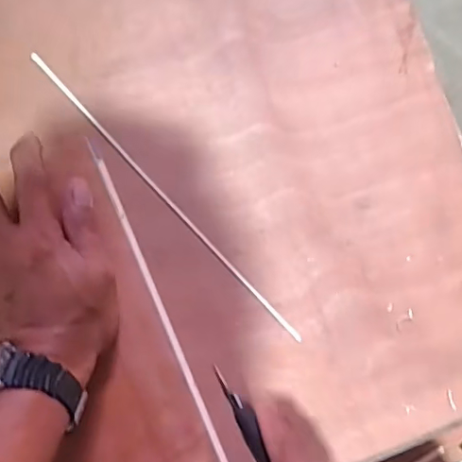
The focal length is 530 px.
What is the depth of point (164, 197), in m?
0.390
